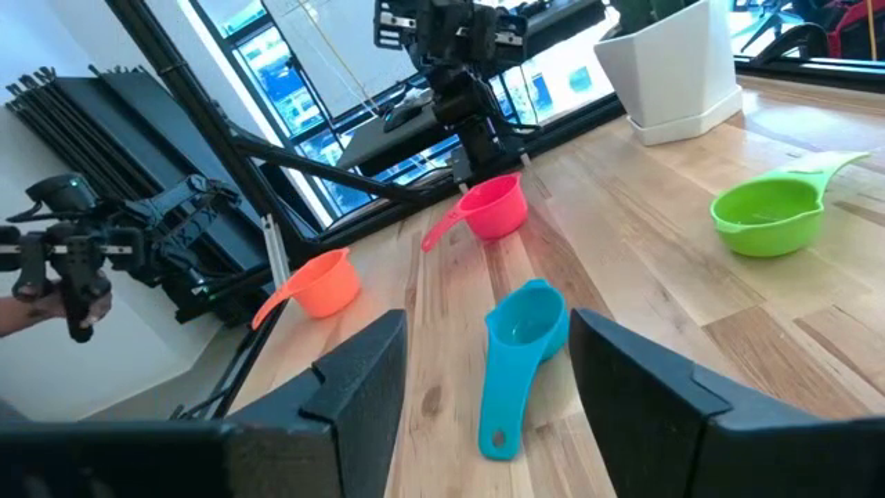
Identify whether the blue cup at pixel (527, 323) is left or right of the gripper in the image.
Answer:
right
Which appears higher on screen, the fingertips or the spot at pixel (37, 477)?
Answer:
The fingertips
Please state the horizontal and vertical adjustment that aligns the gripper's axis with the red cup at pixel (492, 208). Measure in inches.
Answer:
right by 1.4 and down by 3.0
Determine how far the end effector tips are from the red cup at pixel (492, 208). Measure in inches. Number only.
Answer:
15.7
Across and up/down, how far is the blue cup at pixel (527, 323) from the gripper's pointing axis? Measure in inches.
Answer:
right by 1.9 and down by 4.7
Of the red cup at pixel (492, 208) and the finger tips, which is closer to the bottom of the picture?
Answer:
The finger tips
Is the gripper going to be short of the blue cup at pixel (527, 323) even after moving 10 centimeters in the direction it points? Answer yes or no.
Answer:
Yes
